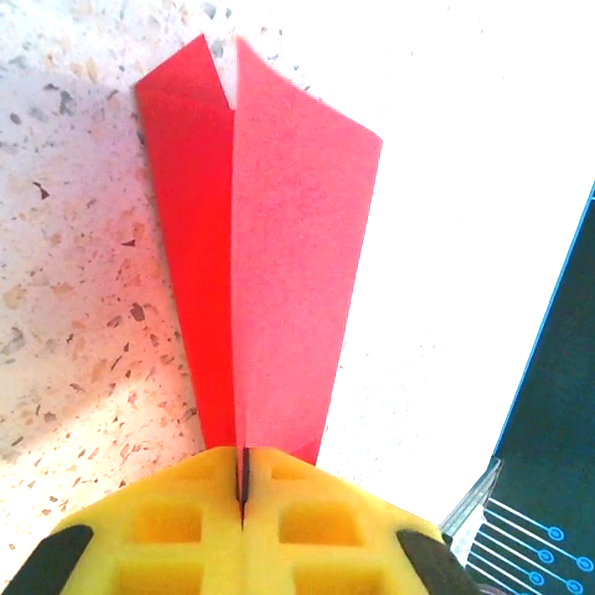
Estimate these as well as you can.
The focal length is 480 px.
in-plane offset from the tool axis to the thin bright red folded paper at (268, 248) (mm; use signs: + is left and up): (-6, 27)
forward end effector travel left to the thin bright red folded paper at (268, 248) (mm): 50
